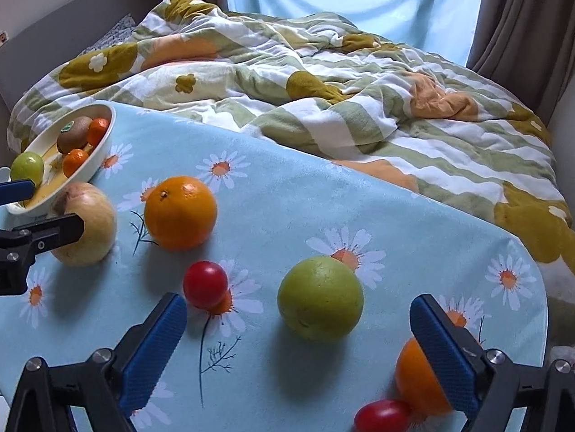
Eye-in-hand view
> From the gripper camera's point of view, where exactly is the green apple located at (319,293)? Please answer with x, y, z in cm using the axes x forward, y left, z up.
(14.4, -1.2, -3.9)
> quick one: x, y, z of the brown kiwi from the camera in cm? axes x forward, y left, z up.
(26.0, 28.5, 10.4)
